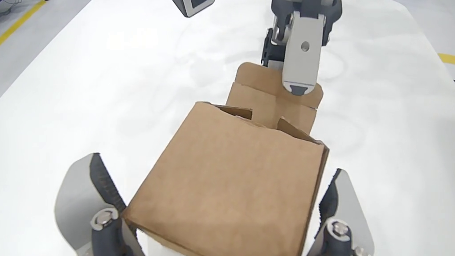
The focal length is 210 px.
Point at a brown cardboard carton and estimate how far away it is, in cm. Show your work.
Position in the image: (229, 192)
Edges: (162, 154), (308, 221)
Size in the image = √((308 − 162)² + (221 − 154)²) = 161 px
Physical size ≈ 8.0 cm
Distance from the camera = focal length × physical size ÷ size in the image = 210 × 8.0 ÷ 161 = 10.4 cm
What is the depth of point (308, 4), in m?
0.136
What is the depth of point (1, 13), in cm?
164.2
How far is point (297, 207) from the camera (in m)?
0.100
